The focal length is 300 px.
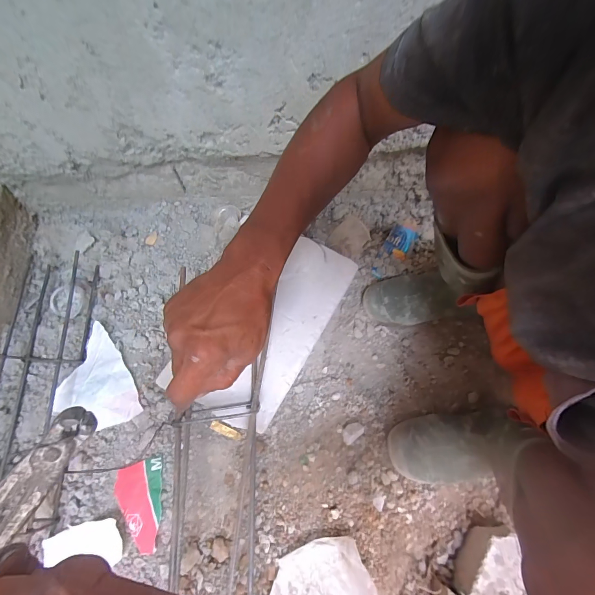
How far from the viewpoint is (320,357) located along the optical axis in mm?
594

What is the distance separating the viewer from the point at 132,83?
0.421 metres

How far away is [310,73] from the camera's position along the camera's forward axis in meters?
0.415

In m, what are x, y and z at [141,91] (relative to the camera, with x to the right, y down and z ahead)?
(-0.225, -0.298, 0.434)

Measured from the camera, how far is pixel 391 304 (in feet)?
1.901

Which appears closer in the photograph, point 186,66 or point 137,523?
point 186,66

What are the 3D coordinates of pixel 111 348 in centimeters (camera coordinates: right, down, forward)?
(-35.8, 9.7, 57.6)

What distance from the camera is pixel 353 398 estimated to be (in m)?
0.556

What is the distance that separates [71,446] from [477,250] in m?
0.383

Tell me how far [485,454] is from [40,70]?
32.75 inches

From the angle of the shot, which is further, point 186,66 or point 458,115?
point 186,66

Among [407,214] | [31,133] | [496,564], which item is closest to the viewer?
[496,564]

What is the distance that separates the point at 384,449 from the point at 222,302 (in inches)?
17.33

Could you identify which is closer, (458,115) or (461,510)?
(458,115)

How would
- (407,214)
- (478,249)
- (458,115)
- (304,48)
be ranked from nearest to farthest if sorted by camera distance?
(458,115) < (478,249) < (304,48) < (407,214)

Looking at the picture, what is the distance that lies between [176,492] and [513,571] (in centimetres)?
49.0

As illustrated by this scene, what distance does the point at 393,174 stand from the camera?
61.8cm

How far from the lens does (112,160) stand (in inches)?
21.25

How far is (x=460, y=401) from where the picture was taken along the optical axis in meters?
0.551

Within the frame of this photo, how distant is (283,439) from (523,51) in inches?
21.96

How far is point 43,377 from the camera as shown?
58.1 centimetres

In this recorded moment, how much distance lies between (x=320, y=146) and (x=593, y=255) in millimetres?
233

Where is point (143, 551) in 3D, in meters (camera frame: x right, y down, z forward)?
(-0.246, 0.406, 0.478)
